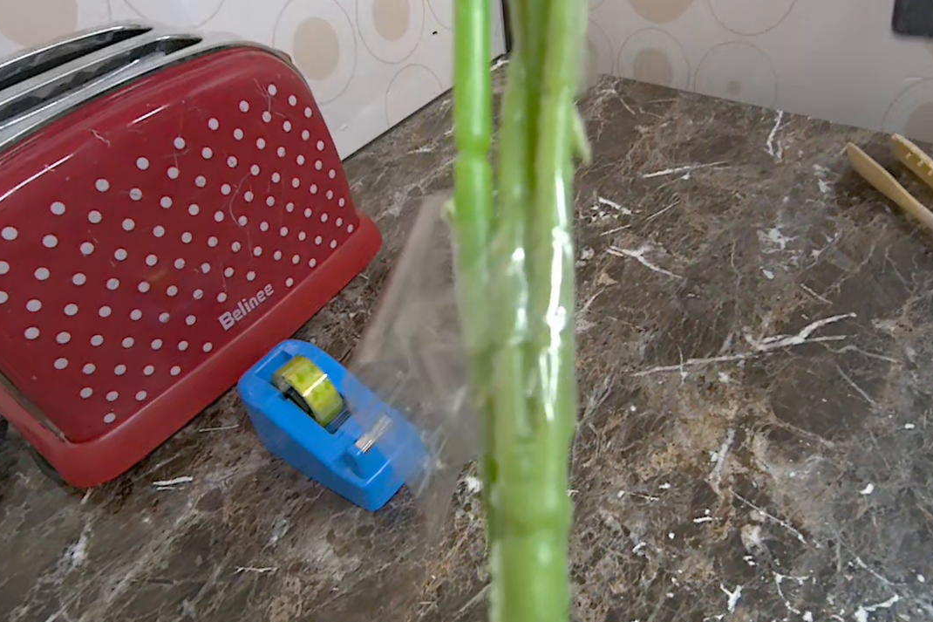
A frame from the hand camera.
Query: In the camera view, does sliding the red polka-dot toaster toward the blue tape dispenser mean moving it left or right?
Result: right
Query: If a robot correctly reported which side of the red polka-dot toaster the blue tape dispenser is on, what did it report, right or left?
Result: right
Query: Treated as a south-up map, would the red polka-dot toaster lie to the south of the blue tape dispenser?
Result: yes
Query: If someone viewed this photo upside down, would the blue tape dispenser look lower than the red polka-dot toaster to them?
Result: no
